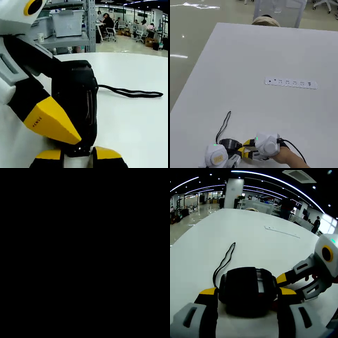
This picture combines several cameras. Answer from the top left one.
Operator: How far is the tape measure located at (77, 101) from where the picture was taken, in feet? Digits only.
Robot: 0.3
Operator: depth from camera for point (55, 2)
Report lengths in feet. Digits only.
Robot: 5.4
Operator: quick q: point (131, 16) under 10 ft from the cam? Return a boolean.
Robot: False
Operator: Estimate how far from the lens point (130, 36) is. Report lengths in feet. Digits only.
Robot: 16.6
